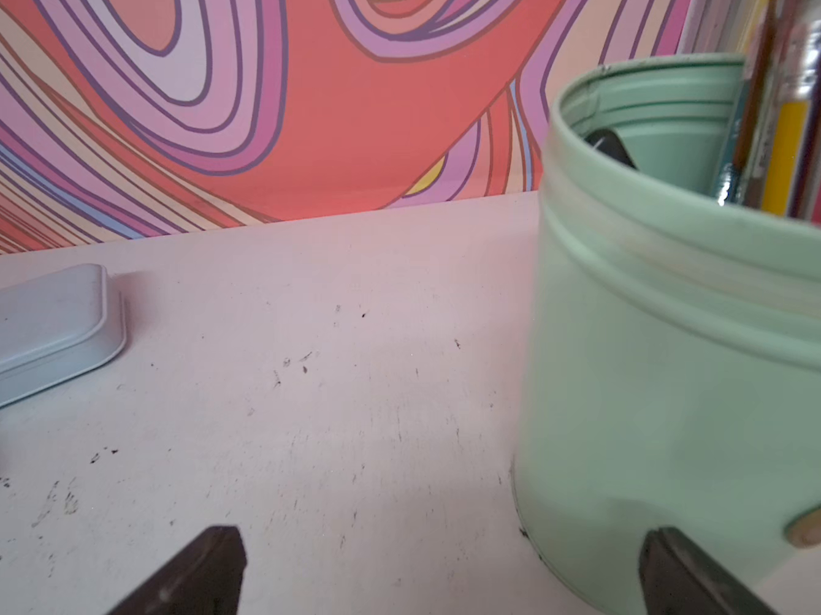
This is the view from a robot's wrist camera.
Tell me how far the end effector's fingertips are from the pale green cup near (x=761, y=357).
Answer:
7.3 centimeters
